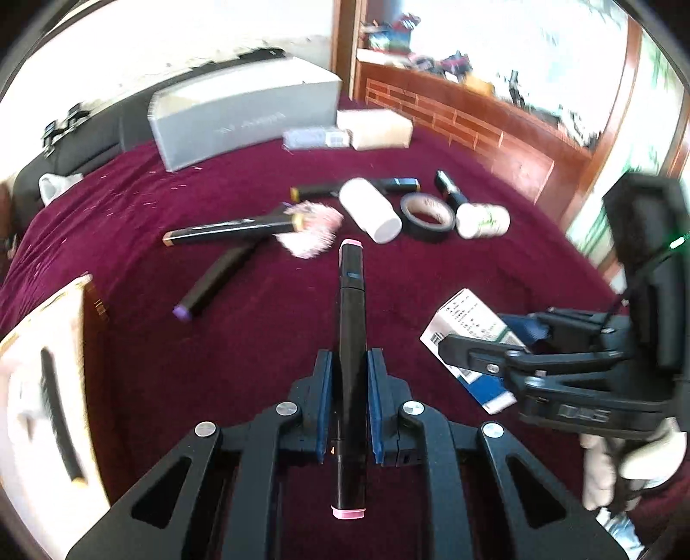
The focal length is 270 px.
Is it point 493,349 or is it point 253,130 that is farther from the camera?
point 253,130

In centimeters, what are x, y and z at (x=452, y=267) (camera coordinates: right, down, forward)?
(9.5, -2.2, 22.4)

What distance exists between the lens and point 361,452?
0.09 m

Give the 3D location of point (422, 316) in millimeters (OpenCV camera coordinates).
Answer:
(58, 19, 192)

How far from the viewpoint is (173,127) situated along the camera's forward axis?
246mm

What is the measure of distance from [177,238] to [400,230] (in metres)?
0.21

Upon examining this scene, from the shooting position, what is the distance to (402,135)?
0.36 m

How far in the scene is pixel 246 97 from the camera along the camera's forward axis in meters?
0.27

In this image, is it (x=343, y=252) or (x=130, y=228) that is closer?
(x=343, y=252)

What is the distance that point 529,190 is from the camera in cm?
70.5

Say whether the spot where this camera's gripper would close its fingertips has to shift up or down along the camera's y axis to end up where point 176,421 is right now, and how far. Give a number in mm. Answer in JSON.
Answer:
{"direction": "down", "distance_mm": 49}

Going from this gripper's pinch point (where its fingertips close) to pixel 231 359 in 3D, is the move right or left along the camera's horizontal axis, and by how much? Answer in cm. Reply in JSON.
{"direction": "left", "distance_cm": 7.6}

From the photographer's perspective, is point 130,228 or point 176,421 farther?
point 130,228

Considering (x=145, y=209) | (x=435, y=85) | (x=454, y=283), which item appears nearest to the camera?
(x=454, y=283)

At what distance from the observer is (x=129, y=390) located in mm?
135

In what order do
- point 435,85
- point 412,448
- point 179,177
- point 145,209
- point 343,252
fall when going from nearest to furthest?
point 412,448 → point 343,252 → point 145,209 → point 179,177 → point 435,85

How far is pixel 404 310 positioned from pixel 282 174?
0.23 m

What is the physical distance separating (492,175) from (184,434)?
489mm

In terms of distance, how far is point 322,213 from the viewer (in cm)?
21.7

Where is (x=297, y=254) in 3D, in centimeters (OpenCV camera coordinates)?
(-3.8, -3.0, 20.4)

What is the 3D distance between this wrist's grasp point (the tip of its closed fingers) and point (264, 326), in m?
0.07

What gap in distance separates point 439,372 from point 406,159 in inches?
12.13

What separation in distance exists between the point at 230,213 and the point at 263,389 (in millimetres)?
187

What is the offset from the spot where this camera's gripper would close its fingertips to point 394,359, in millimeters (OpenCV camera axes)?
(33, 10, 40)

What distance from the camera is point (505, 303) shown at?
0.667 ft

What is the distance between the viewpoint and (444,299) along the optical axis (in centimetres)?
20.3

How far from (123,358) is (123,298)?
0.203 feet
